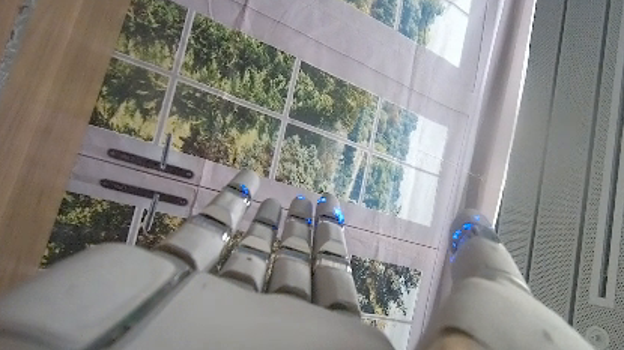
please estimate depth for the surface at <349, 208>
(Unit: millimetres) 710 mm.
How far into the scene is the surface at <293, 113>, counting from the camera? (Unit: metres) 0.689 m.
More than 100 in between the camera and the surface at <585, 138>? No.
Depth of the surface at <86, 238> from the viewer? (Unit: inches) 21.7 in.
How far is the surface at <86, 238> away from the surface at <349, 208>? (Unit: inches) 17.9 in.
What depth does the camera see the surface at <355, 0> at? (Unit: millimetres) 756 mm.
